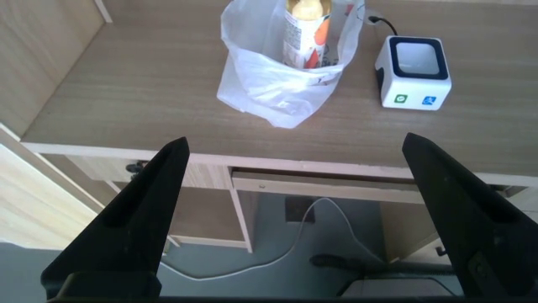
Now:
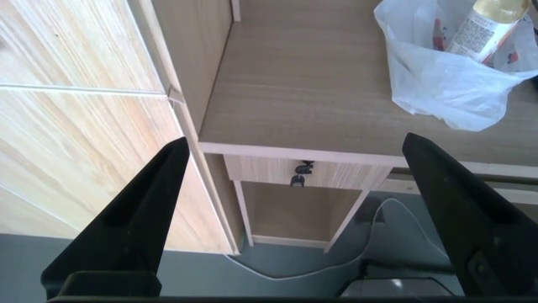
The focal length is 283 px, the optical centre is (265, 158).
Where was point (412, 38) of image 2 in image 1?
[263, 36]
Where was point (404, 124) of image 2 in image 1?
[231, 122]
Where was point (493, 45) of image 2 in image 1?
[310, 42]
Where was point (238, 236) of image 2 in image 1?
hidden
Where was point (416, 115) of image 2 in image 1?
[245, 113]
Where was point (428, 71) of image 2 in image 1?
[238, 68]
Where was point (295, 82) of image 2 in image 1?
[140, 83]
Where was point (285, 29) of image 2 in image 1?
[154, 30]
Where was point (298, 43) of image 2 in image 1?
[161, 43]
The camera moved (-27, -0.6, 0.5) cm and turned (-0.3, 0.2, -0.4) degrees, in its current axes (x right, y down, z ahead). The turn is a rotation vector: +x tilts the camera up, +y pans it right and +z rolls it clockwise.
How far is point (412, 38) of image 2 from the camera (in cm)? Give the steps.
Same point in image 1: (263, 36)
Lens distortion: small
With the camera's turn undone = (263, 36) rotated by (0.3, -0.2, 0.4) degrees = (263, 34)
Disparity in x = 263 − 412 = -149 px
Pixels from centre = 263 − 265 = -2 px
Depth = (focal length × move right − pixels from centre × move ahead) / disparity = (283 × (-27) − (-2) × 0.5) / (-149) = (-7641 − (-1)) / (-149) = -7640 / (-149) = 51.3 cm
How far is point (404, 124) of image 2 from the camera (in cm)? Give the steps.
Same point in image 1: (231, 122)
Lens distortion: small
With the camera's turn undone = (231, 122) rotated by (0.3, -0.2, 0.4) degrees = (230, 120)
Disparity in x = 230 − 404 = -174 px
Pixels from centre = 230 − 265 = -35 px
Depth = (focal length × move right − pixels from centre × move ahead) / disparity = (283 × (-27) − (-35) × 0.5) / (-174) = (-7641 − (-17.5)) / (-174) = -7623.5 / (-174) = 43.8 cm
